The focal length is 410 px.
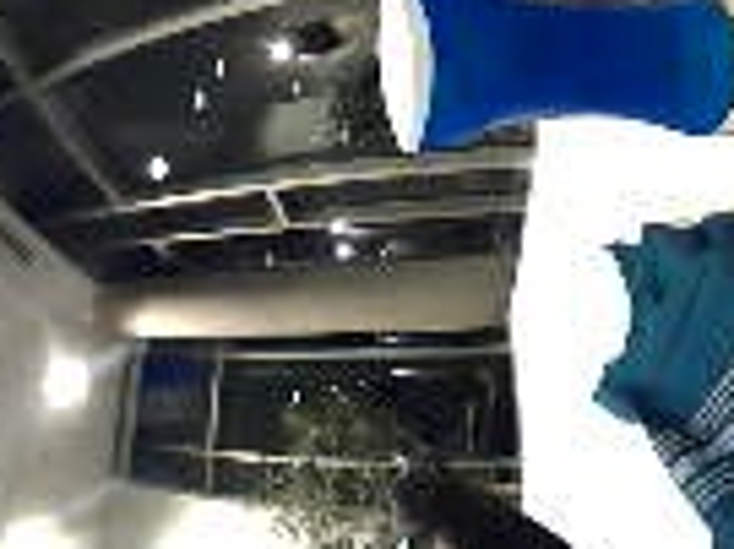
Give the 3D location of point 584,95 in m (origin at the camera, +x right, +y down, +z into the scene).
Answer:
(0.060, -0.050, 0.100)

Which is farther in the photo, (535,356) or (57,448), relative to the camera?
(57,448)

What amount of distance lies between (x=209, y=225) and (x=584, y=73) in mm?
3498

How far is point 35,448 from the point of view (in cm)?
279.0

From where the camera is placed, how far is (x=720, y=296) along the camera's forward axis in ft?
0.748

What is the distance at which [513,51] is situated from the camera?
9.4 centimetres

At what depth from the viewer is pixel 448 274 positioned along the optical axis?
2856mm

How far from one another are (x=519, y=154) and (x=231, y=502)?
3.583m

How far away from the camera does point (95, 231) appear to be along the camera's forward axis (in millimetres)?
3553

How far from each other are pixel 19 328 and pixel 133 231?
1336 mm

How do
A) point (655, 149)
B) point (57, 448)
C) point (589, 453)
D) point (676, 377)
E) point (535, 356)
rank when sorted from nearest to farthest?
point (676, 377) → point (655, 149) → point (589, 453) → point (535, 356) → point (57, 448)

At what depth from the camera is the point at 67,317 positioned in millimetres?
3432

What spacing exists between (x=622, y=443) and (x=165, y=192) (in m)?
3.263

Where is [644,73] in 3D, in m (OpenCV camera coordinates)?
(0.078, -0.057, 0.095)

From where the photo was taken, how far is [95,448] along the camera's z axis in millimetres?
3453

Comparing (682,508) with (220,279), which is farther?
(220,279)

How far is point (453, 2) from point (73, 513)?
14.972 feet

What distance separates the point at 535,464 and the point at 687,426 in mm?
947

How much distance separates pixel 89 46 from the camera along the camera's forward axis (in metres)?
2.029

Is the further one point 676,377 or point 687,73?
point 676,377

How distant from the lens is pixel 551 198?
34.70 inches

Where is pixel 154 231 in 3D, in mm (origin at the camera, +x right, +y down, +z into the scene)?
(-1864, -374, 3412)

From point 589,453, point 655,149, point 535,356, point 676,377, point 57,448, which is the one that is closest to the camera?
point 676,377
